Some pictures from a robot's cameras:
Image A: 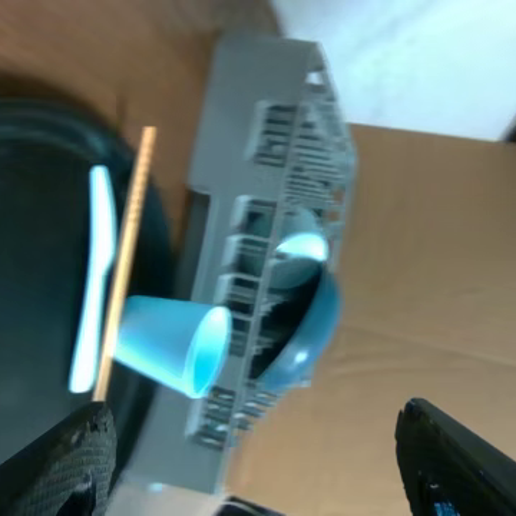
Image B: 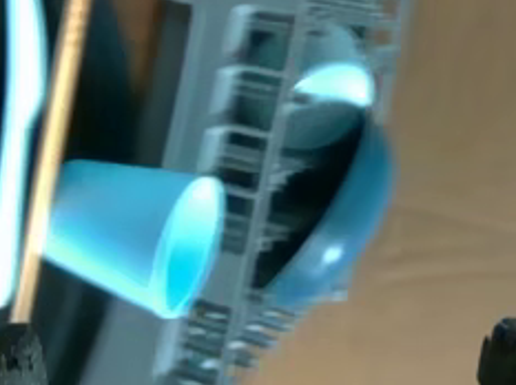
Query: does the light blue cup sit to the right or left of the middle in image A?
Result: Left
